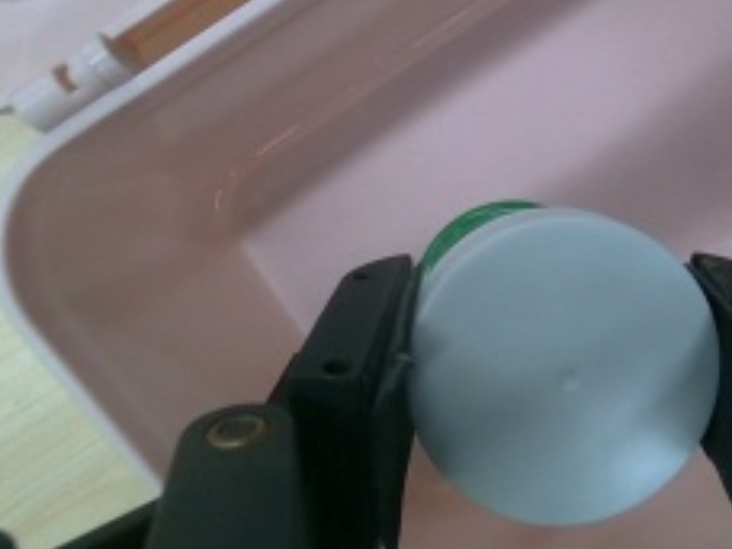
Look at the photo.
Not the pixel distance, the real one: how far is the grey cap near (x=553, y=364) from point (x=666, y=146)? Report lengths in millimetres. 190
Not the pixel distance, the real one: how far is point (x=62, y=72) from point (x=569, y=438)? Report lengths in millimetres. 105
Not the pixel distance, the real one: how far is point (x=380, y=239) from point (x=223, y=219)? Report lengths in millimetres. 56
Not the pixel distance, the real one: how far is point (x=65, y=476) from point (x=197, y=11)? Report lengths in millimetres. 209
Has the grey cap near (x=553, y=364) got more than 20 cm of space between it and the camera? no
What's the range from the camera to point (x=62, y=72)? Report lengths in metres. 0.131
